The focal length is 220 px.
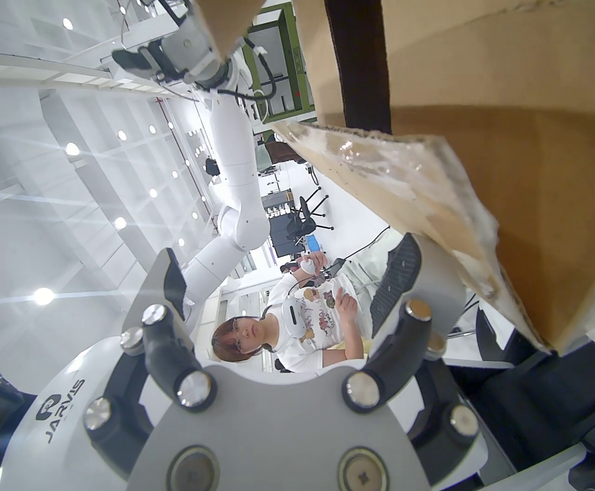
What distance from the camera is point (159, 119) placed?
6.017m

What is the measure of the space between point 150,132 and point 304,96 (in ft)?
19.181

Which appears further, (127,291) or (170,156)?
(170,156)

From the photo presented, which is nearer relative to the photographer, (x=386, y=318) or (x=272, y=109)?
(x=386, y=318)

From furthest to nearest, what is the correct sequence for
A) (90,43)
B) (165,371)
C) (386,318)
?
1. (90,43)
2. (386,318)
3. (165,371)

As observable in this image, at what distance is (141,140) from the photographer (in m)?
5.302

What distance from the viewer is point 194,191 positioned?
6.779 metres

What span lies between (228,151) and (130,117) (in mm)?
6566

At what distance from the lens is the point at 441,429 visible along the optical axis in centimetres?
5.5

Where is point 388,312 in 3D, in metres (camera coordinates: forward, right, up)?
(0.084, 0.038, -0.030)

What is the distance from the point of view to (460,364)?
40.8cm

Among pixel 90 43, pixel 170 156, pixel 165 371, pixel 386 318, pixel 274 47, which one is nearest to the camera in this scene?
pixel 165 371

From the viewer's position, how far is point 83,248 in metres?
3.814

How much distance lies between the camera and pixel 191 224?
21.069 ft

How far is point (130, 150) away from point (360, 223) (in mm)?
5495

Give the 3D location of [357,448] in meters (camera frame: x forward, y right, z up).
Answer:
(0.046, 0.015, -0.047)

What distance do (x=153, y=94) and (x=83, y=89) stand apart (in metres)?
2.188

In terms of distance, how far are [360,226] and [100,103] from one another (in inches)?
229.81

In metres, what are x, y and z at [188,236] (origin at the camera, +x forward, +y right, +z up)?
(6.245, -2.852, -0.026)

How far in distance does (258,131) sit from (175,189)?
519.7 cm

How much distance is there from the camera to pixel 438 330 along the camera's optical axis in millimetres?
76

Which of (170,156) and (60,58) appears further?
(170,156)

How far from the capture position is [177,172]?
20.668 ft
